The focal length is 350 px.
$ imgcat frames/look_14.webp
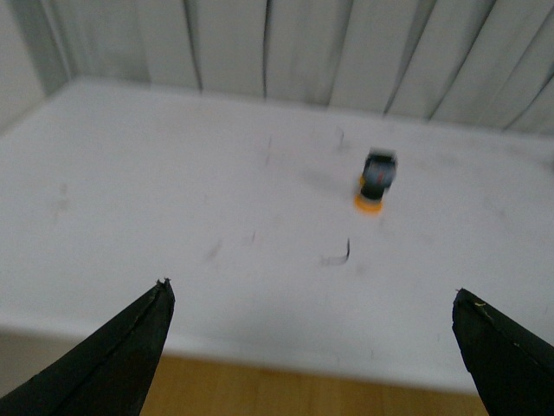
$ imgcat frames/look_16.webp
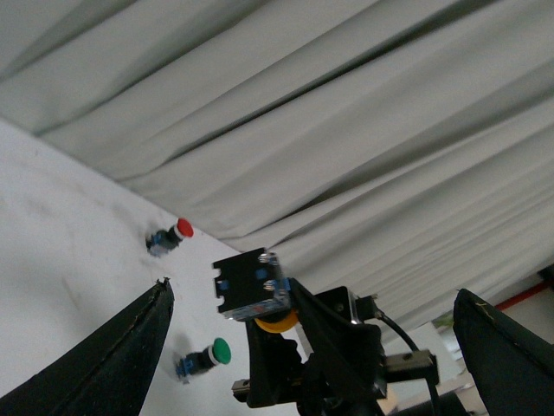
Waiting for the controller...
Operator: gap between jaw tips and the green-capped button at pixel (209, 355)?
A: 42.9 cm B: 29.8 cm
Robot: A
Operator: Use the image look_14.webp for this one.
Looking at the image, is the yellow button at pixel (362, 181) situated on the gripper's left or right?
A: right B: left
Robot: A
